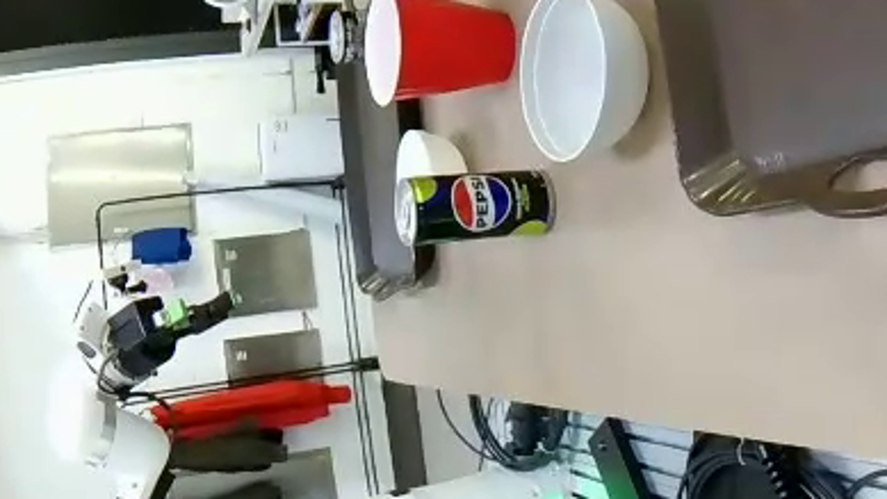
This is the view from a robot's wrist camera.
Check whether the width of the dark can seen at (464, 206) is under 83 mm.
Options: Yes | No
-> Yes
